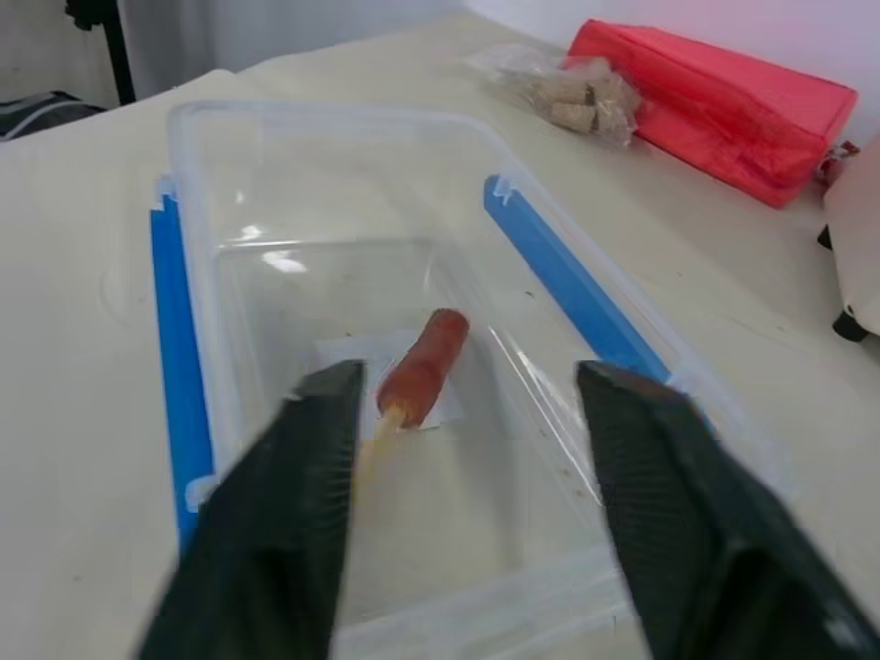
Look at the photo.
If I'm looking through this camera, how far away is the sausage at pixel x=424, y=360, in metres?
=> About 0.207 m.
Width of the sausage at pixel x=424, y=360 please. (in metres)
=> Just about 0.018 m.
